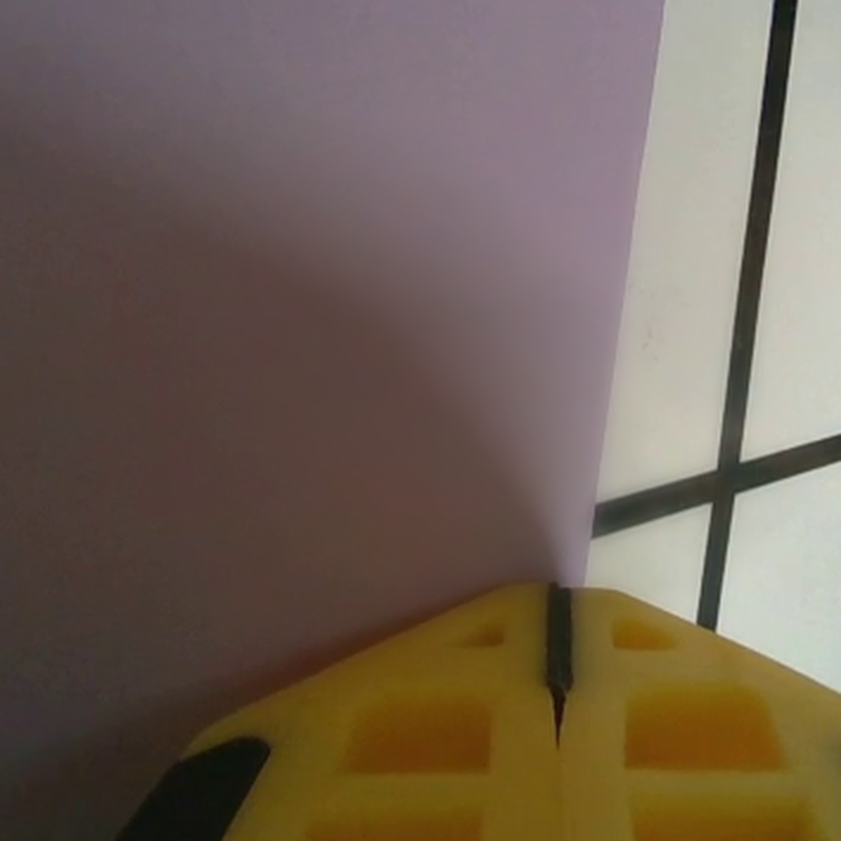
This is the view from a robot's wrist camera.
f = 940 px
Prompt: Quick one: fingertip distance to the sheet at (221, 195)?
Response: about 56 mm

